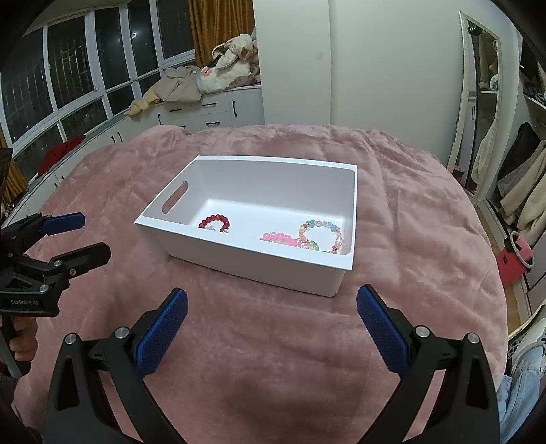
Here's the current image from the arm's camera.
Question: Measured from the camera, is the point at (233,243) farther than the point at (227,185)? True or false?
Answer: false

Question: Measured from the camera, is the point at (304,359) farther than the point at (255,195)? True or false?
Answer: false

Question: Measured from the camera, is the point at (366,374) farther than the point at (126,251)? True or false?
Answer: false

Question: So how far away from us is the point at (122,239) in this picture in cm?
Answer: 34.5 cm

